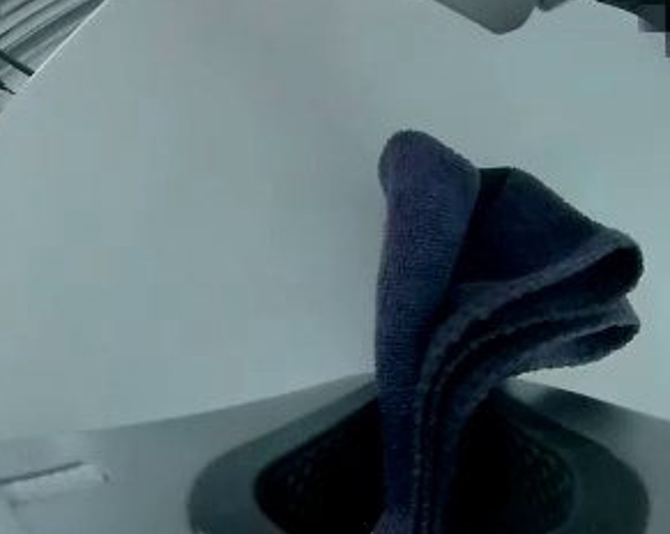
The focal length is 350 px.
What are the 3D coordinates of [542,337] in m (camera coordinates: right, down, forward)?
(0.052, 0.020, 0.080)

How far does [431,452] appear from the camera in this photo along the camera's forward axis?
86 millimetres

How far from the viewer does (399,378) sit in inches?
3.51

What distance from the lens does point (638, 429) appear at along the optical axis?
0.053m

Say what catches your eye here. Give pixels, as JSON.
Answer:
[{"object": "folded dark blue cloth", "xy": [503, 275]}]

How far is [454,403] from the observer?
0.084 m

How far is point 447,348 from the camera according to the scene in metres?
0.085

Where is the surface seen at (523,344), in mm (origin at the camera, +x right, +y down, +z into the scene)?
(47, 21, 81)

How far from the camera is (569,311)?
0.077m

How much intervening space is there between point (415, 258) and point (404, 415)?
4.1 cm

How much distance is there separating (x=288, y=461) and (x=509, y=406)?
0.052 m

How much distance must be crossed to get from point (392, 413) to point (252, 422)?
3.5cm

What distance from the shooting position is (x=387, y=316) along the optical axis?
90mm

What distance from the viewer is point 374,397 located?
94 millimetres

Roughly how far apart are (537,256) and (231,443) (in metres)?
0.091
